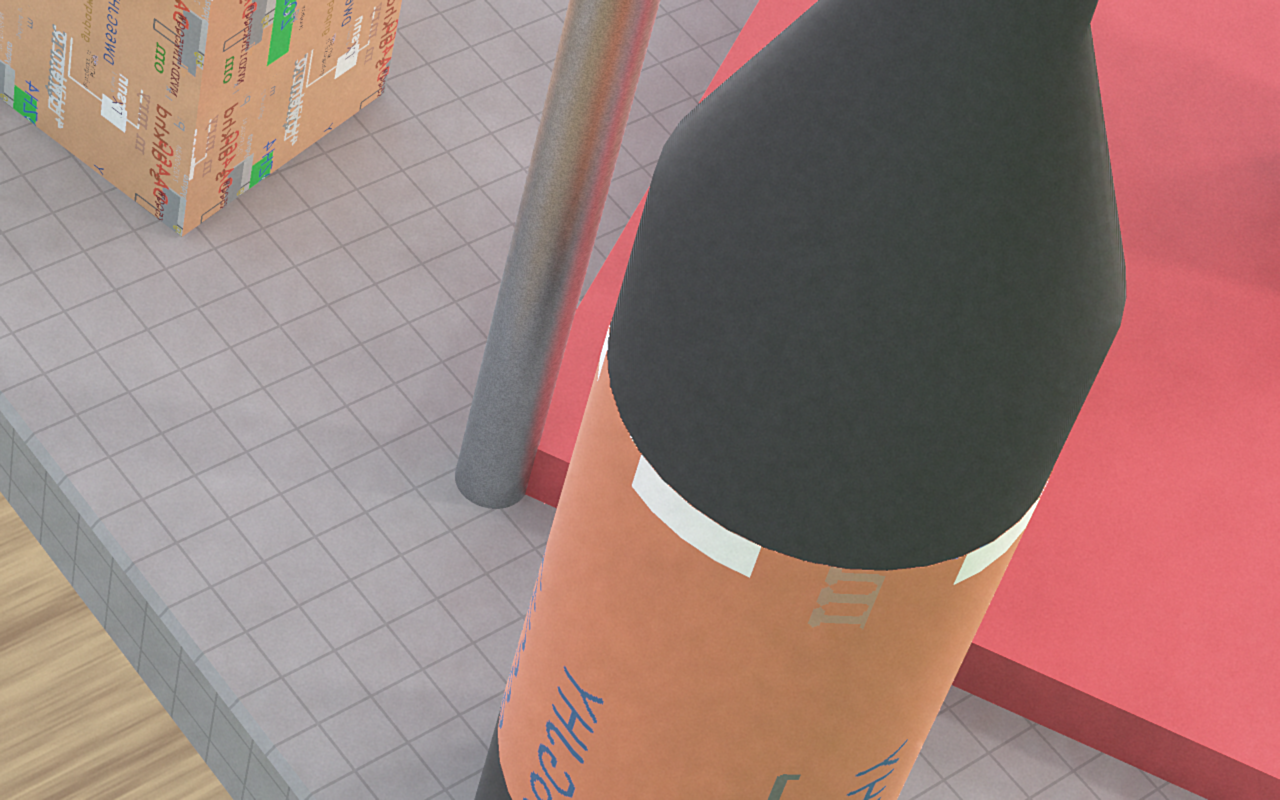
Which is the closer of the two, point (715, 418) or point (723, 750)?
point (715, 418)

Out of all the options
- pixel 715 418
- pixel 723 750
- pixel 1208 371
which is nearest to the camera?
pixel 715 418

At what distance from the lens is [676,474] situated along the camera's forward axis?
0.49 metres

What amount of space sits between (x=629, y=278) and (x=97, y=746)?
40.18 inches

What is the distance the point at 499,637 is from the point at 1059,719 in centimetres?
12.0

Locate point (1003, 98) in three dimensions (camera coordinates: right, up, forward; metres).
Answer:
(0.051, 0.042, 0.441)

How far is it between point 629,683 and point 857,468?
0.08m

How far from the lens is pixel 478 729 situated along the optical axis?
639 mm

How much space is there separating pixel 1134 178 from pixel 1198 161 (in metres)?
0.02

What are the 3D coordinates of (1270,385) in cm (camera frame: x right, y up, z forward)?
(14.5, 0.3, 72.3)

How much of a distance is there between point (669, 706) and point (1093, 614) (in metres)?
0.17

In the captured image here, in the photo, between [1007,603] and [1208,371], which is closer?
[1007,603]

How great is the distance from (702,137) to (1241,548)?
0.26 metres

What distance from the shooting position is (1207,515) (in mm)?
693

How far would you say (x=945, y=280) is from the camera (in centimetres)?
45.3

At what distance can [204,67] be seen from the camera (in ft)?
2.19

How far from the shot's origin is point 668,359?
48.0 centimetres

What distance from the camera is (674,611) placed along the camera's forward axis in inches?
20.08

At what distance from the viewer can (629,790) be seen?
54.8 centimetres

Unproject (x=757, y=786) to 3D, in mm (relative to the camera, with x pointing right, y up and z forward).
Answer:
(20, -66, 537)

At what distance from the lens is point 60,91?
0.71 metres

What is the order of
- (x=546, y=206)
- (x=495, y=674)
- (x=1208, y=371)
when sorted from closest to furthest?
(x=546, y=206) < (x=495, y=674) < (x=1208, y=371)
